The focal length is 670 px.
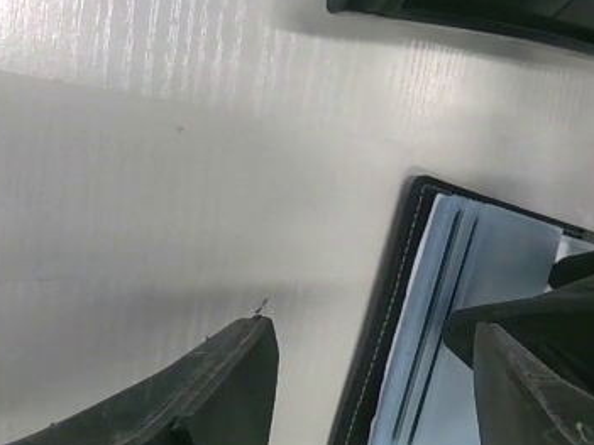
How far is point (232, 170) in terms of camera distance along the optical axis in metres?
0.191

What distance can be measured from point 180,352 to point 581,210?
0.603 ft

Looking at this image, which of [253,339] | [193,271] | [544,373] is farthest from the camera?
[193,271]

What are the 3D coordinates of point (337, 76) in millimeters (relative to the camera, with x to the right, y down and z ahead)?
(13, -44, 202)

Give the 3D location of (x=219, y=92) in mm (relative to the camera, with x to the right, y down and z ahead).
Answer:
(-20, -35, 185)

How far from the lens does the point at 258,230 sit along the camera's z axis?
19.9 cm

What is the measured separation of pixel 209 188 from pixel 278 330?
0.051 m

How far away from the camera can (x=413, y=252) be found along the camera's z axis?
0.225 metres

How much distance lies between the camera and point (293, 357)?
21.5cm

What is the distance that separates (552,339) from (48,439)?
5.77 inches

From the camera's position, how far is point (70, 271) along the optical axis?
0.571ft

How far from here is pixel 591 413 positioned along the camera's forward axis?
0.275 feet

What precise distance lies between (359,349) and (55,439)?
0.506 feet

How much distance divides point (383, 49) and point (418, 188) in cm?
4.7

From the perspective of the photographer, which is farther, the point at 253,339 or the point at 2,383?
the point at 2,383

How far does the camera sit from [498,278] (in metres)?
0.241

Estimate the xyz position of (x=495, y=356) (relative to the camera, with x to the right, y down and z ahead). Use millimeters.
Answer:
(34, 23, 111)

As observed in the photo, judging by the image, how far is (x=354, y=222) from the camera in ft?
0.710

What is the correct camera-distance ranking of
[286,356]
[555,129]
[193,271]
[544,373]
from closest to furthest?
[544,373] < [193,271] < [286,356] < [555,129]

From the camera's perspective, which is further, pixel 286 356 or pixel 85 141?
pixel 286 356

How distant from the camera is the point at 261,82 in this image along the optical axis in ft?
0.625

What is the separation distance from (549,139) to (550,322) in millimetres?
100

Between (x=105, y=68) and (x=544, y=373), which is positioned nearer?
(x=544, y=373)
